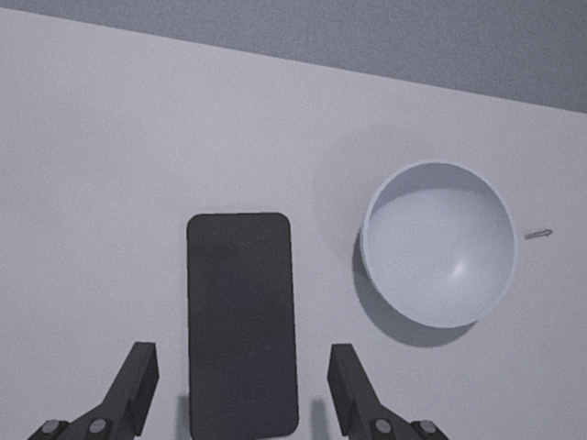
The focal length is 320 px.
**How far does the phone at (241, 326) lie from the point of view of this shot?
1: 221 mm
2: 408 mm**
1

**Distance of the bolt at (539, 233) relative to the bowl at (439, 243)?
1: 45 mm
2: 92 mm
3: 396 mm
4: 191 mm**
2

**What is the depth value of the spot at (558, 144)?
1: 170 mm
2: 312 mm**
2

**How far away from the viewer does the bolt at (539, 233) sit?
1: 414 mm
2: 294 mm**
2

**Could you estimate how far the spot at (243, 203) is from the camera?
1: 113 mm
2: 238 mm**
2

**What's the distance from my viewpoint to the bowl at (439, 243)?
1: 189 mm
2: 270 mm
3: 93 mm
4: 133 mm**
2

